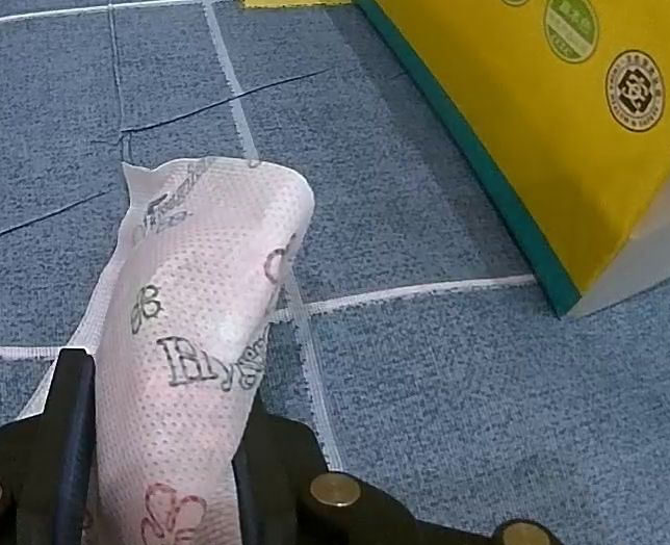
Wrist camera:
Compute the norm of the vector from pixel 34,315 to pixel 499,103. Answer in cm. About 11.8 cm.
40 cm — is pixel 398,201 closer than that to the camera? Yes.
Guess how far pixel 655,148 is from the lens. Answer in cm. About 11.2 cm.
distance from camera to pixel 359,274 in cm? About 14.5 cm.
From pixel 6,94, how far is pixel 359,274 in cm? About 11.1 cm.
Pixel 34,315 closer than pixel 499,103? Yes.
What is the distance between the camera and pixel 651,299 in cm? About 15.6 cm.
quick q: pixel 6,94 under 30 cm from the cam? Yes.
